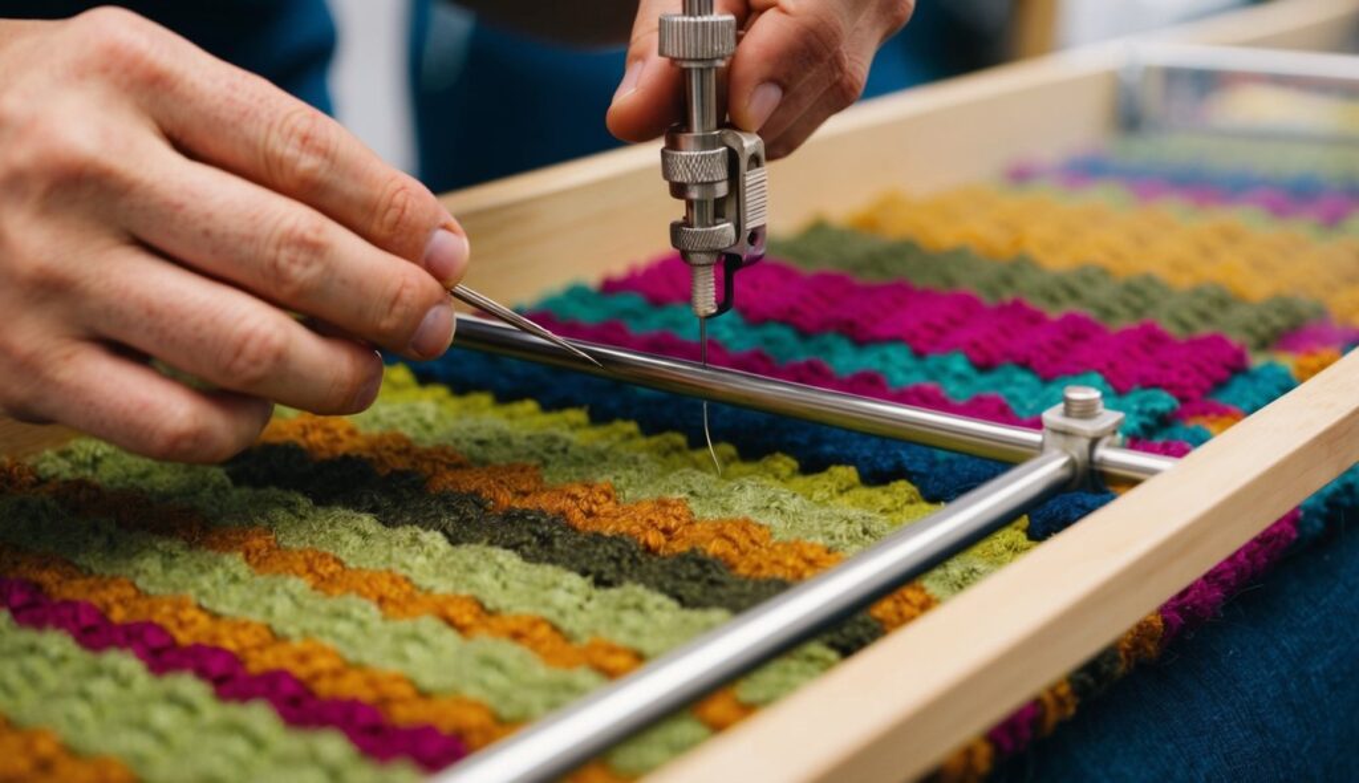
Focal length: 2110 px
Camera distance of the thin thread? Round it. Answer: 69 centimetres
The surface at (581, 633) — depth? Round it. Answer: 56 centimetres
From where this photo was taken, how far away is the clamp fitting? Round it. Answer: 62 centimetres
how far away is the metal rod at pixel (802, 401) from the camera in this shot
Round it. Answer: 66 centimetres
